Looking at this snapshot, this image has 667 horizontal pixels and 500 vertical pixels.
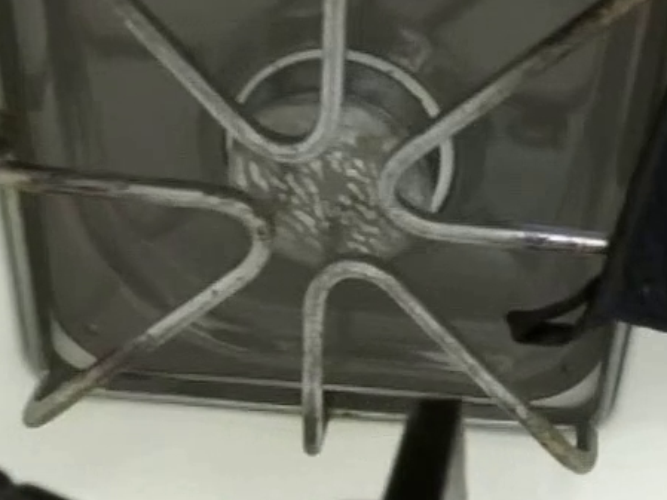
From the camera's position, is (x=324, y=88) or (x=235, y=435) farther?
(x=235, y=435)

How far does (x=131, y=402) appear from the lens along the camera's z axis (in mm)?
436

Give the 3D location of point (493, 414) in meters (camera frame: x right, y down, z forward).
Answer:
(0.063, 0.065, 0.424)

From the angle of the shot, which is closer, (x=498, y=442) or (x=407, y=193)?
(x=407, y=193)

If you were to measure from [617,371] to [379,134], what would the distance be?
133 mm

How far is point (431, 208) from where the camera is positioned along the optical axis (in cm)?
39.1

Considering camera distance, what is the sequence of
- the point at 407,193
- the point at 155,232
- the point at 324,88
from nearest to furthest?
the point at 324,88 → the point at 407,193 → the point at 155,232

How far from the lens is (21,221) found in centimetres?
39.6

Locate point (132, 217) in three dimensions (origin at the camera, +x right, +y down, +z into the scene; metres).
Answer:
(-0.067, -0.011, 0.402)

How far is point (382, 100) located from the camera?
362 mm

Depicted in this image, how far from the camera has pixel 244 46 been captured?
0.36m

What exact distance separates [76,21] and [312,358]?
12.8 cm

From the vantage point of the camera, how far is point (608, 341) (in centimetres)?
39.9

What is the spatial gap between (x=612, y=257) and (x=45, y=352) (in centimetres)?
21.7

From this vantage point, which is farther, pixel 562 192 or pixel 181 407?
pixel 181 407

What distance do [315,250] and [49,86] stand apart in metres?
0.10

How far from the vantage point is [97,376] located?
0.39 m

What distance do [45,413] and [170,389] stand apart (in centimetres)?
4.8

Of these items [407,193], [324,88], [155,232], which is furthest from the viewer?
[155,232]

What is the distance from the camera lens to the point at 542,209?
38.5 centimetres

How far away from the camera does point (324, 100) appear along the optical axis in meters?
0.32

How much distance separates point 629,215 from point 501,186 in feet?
0.21

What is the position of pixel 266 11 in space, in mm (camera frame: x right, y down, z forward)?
(-19, -74, 356)
